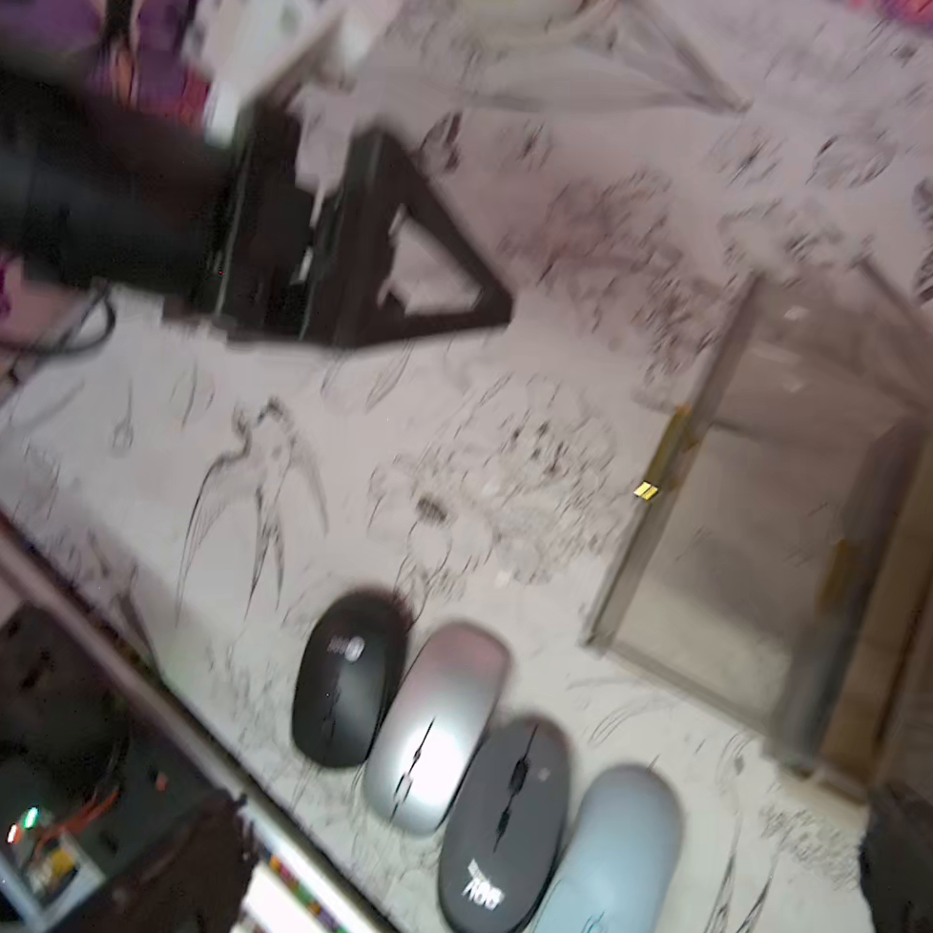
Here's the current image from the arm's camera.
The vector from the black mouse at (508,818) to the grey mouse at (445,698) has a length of 7.1cm.
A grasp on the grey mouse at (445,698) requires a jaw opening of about 5.5cm.
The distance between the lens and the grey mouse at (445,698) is 38.2cm.
